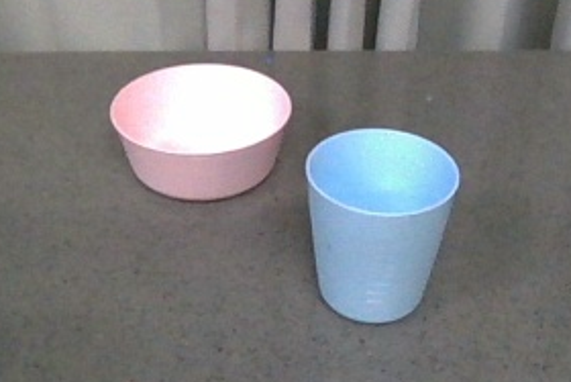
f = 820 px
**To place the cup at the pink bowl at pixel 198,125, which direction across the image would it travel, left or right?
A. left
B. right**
A.

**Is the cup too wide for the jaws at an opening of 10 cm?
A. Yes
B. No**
B.

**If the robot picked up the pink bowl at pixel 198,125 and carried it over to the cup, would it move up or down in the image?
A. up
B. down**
B.

